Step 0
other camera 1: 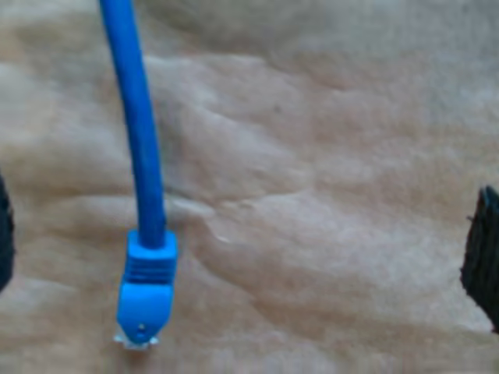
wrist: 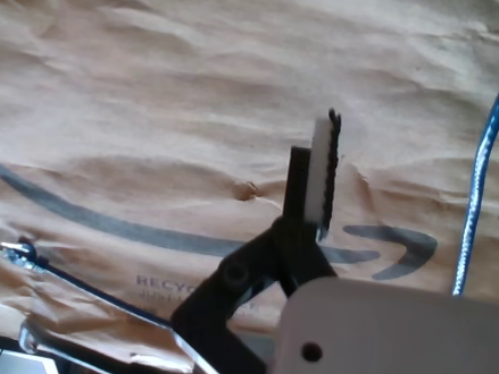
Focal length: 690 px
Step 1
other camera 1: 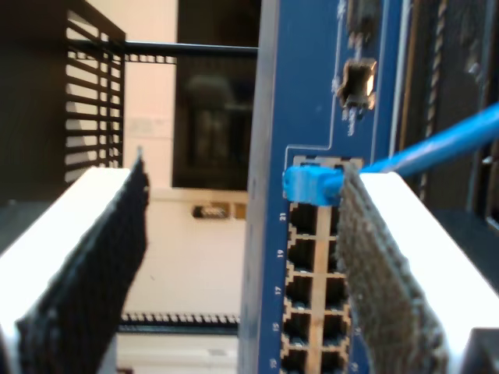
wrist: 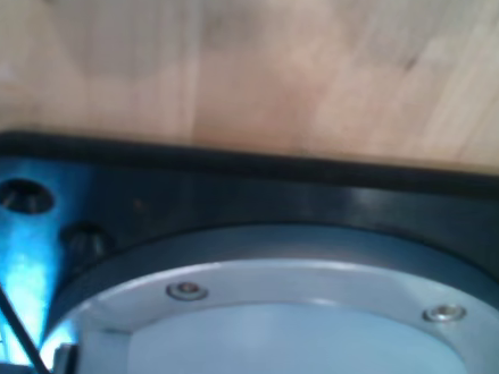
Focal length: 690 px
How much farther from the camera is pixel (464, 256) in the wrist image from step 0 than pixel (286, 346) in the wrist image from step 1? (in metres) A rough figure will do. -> 0.26m
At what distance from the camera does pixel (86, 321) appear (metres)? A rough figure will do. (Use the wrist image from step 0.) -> 0.55m
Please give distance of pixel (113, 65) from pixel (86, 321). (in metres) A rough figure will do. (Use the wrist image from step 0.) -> 0.30m
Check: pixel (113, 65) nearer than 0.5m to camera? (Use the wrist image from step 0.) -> yes
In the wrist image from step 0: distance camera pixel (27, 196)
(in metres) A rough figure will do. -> 0.43m
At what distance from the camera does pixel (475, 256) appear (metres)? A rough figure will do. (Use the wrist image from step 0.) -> 0.41m
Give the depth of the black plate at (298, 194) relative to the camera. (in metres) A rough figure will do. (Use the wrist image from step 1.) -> 0.14m
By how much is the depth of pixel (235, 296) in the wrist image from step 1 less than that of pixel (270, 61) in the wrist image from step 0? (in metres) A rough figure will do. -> 0.16m
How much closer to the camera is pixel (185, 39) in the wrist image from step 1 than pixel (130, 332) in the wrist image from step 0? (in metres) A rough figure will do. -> 0.44m
